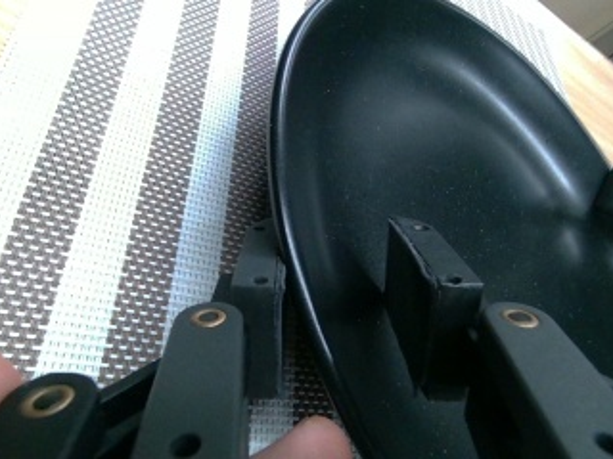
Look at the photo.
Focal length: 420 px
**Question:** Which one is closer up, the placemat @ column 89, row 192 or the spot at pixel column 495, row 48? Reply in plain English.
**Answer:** Of the placemat @ column 89, row 192 and the spot at pixel column 495, row 48, the one in front from the camera's view is the placemat @ column 89, row 192.

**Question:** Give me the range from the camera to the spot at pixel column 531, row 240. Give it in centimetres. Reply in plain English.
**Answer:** The estimated depth of the spot at pixel column 531, row 240 from the camera is 18.0 cm.

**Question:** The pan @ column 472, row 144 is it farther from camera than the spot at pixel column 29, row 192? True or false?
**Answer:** True.

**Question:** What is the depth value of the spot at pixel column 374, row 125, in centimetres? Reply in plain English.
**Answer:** The spot at pixel column 374, row 125 sits 14.3 cm from the camera.

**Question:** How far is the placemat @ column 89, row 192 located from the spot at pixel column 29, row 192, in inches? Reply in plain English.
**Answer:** The Euclidean distance from the placemat @ column 89, row 192 to the spot at pixel column 29, row 192 measures 0.5 in.

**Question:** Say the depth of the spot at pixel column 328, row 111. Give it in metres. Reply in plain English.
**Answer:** The spot at pixel column 328, row 111 lies at roughly 0.118 m from the camera.

